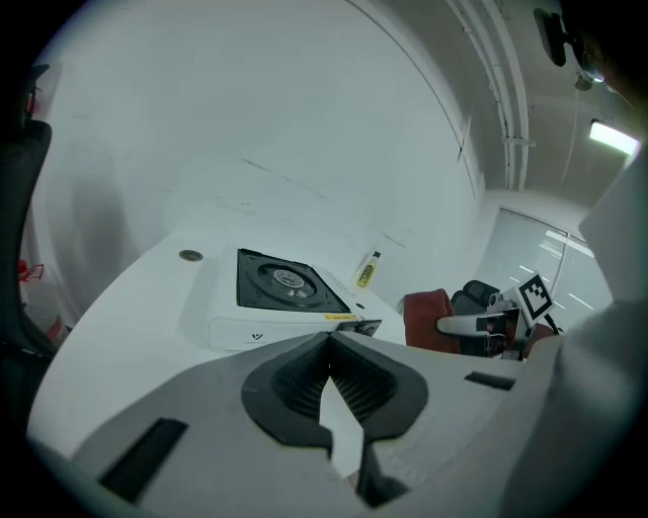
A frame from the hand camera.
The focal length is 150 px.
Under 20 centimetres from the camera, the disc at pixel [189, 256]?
no
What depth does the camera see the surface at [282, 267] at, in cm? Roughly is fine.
I'd estimate 38 centimetres.
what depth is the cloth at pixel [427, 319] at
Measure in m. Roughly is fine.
Estimated at 0.20 metres.
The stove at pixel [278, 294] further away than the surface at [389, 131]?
no
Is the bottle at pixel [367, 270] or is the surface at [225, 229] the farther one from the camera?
The more distant is the bottle at pixel [367, 270].
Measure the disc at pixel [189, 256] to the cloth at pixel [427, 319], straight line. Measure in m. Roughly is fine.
Around 0.57 metres.
